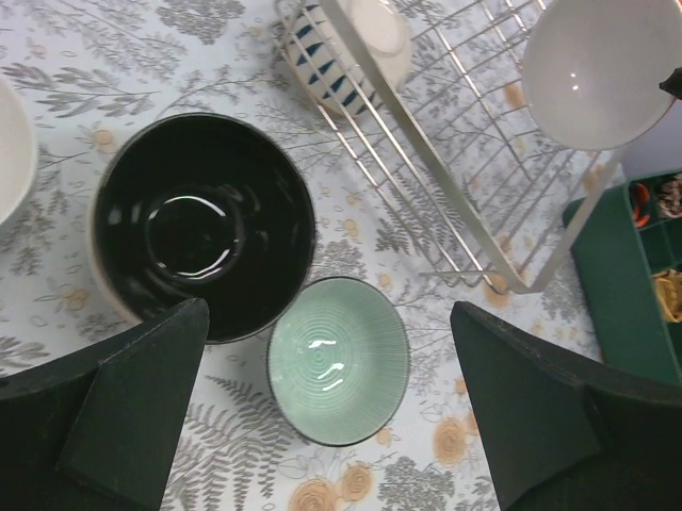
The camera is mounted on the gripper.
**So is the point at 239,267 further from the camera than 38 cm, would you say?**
No.

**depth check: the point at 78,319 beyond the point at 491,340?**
Yes.

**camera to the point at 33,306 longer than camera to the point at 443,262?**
No.

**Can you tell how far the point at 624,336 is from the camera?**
50.2 cm.

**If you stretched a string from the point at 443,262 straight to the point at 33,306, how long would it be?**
34.3 cm.

